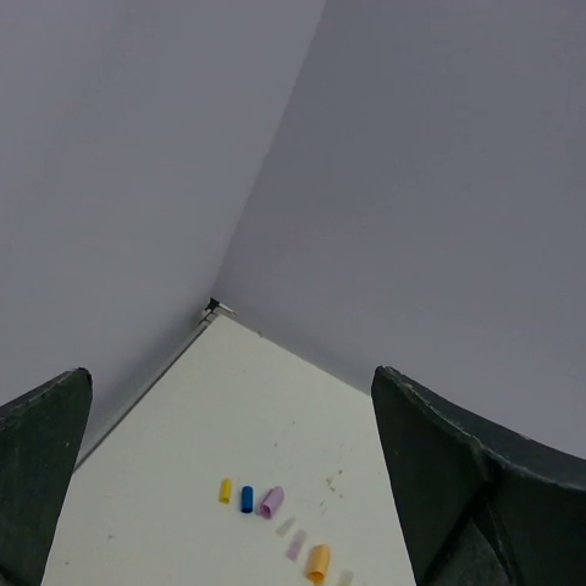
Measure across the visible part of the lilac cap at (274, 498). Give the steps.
True size ≈ 4.2 cm
Opposite edges: (262, 514), (282, 489)
Size in the image = √((282 - 262)² + (514 - 489)²) = 32 px
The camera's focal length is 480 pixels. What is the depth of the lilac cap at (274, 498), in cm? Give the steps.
Depth = focal length × true size / size in the image = 480 × 4.2 / 32 = 63.0 cm
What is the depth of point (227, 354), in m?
0.841
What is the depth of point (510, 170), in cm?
69.1
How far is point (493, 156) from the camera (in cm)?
69.1
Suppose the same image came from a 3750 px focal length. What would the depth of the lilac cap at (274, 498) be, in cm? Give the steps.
Depth = focal length × true size / size in the image = 3750 × 4.2 / 32 = 492.2 cm
